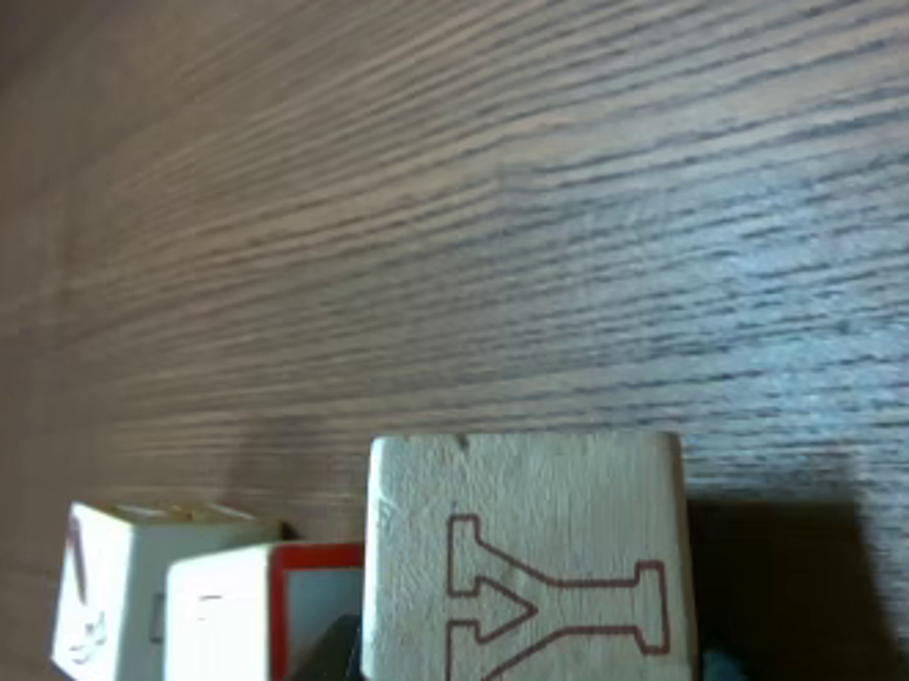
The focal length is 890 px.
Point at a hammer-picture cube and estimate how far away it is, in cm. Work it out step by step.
Location: (531, 649)
Edges: (363, 608), (690, 608)
Apparent span = 690 − 363 = 327 px
True span ≈ 3.0 cm
Depth = focal length × true span ÷ apparent span = 890 × 3.0 ÷ 327 = 8.2 cm
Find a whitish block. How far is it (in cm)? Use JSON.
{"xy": [127, 539], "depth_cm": 15.0}
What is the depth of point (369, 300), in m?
0.161
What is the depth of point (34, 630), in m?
0.262
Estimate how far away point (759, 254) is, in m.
0.106
